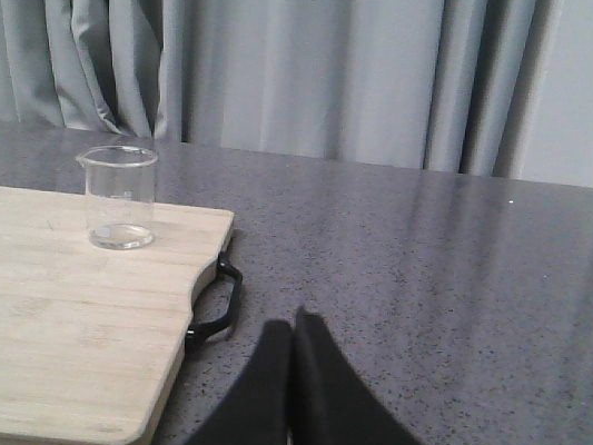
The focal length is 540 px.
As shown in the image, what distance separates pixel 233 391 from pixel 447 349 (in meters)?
0.270

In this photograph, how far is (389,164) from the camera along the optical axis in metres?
0.778

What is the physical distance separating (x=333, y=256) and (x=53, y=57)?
1.772 ft

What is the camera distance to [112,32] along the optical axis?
0.725 m

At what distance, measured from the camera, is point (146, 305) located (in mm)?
305

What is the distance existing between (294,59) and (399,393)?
1.786ft

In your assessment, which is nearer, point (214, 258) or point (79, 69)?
point (214, 258)

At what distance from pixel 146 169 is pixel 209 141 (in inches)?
17.44

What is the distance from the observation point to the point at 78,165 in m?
0.611

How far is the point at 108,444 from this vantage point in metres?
0.208

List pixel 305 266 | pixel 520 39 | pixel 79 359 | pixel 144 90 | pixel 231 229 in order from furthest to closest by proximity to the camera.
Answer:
1. pixel 144 90
2. pixel 520 39
3. pixel 231 229
4. pixel 305 266
5. pixel 79 359

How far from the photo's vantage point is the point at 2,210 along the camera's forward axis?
0.418 metres

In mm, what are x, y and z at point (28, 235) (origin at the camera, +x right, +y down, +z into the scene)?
(-185, 9, 380)

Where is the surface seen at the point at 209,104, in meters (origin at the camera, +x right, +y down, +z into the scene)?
(-0.126, -0.172, 0.788)

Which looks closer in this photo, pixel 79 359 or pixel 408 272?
pixel 79 359

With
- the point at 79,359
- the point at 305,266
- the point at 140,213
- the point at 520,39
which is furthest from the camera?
the point at 520,39

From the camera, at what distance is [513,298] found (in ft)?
1.333

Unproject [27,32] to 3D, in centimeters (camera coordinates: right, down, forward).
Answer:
(-36.3, -25.6, 73.7)

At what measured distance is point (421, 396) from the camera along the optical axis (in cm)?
28.7

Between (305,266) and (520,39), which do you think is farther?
(520,39)

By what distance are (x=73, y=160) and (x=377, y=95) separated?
40.1cm

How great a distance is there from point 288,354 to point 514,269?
1.338ft

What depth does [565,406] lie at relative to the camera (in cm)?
29.2
